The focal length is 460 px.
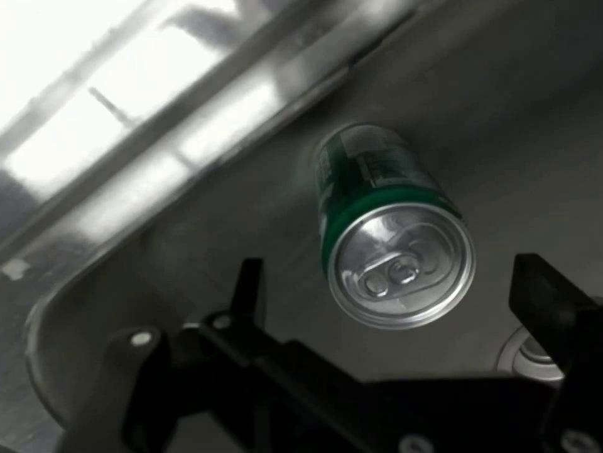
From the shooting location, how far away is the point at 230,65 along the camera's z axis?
0.117m

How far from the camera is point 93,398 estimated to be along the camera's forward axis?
0.296 feet

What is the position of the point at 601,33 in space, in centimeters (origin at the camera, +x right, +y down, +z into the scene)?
(14.7, -9.5, 22.7)

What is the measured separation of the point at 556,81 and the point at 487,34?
0.148 ft

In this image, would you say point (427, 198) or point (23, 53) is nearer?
point (23, 53)

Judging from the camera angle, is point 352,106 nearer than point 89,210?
No

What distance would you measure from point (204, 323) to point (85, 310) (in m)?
0.087

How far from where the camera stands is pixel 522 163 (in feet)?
0.838

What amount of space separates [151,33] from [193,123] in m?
0.024

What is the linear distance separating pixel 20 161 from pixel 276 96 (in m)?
0.073

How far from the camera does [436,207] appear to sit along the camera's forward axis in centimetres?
15.5

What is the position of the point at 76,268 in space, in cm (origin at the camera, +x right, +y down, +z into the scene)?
(-7.2, 1.4, 14.7)

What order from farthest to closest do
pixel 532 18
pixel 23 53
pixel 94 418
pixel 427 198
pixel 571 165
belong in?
pixel 571 165 > pixel 532 18 > pixel 427 198 > pixel 23 53 > pixel 94 418

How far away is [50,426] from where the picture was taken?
6.88 inches

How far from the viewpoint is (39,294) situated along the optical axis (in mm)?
149

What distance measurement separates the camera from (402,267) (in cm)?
16.7

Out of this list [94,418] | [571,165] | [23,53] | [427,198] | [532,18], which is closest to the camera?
[94,418]

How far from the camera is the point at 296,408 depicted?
84 millimetres

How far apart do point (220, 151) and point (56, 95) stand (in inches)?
1.74

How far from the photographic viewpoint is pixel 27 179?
129 mm

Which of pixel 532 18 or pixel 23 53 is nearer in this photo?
pixel 23 53

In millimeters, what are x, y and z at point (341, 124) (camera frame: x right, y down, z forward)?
(21, -54, 243)

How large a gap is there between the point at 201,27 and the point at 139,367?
81 millimetres
